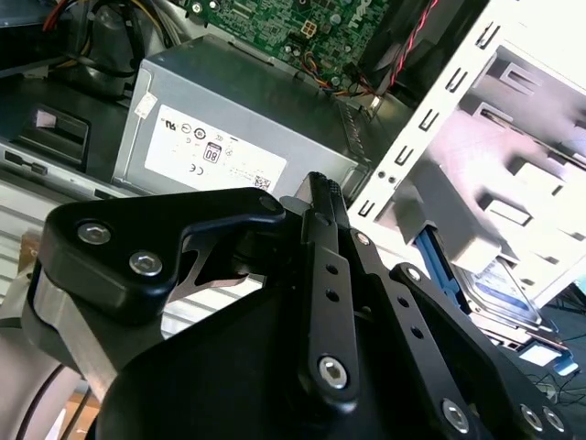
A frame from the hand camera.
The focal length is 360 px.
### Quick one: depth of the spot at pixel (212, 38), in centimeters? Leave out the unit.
30.4

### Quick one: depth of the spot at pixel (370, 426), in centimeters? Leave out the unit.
6.4

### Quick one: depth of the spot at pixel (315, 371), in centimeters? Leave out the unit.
6.2

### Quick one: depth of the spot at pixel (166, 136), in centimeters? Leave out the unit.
20.9

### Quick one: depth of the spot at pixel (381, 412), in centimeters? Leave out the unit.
6.8

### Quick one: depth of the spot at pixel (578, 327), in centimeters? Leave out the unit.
160.6

